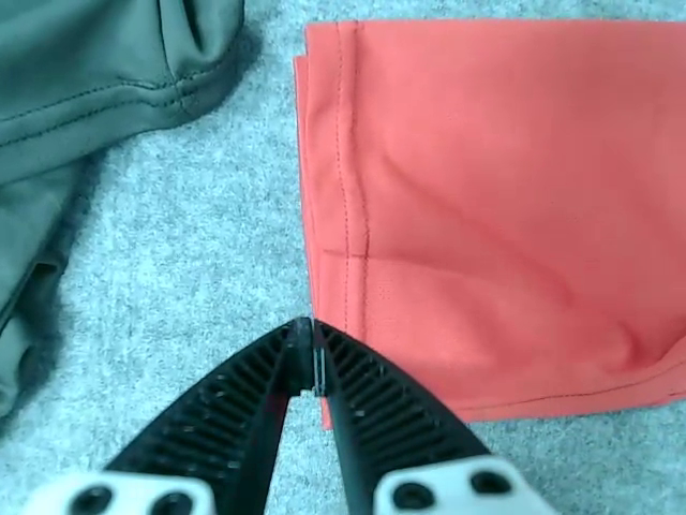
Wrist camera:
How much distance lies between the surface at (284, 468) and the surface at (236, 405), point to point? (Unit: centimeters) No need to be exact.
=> 11 centimeters
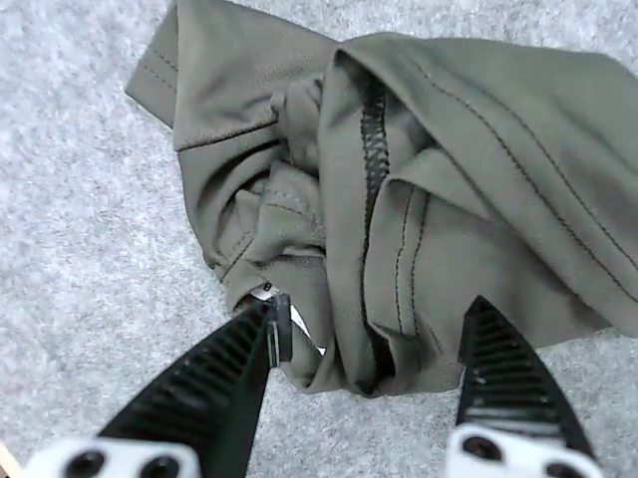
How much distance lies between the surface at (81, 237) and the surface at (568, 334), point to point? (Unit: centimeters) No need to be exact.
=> 18 centimeters
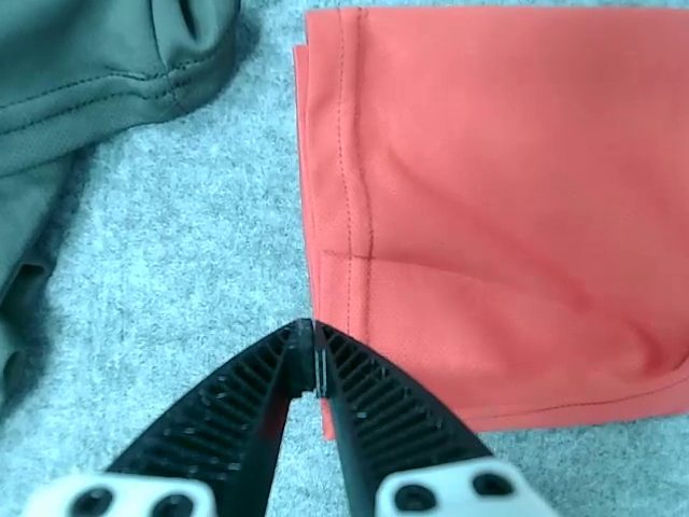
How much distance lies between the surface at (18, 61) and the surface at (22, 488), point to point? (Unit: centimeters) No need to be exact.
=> 16 centimeters
